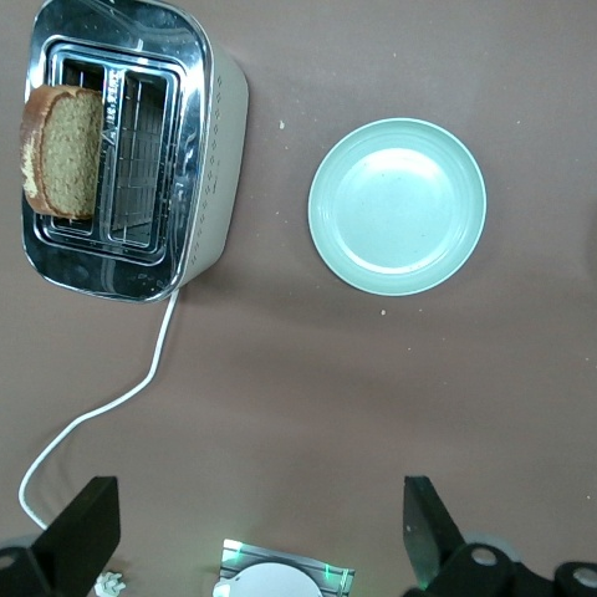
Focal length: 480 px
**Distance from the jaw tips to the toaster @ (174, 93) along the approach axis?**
I'd say 0.234 m.

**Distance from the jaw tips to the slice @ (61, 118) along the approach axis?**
I'd say 0.220 m.

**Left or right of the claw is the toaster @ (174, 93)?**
left

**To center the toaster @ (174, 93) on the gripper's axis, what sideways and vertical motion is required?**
Move 0.084 m to the left and 0.209 m up.

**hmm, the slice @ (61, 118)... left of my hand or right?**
Easy: left.

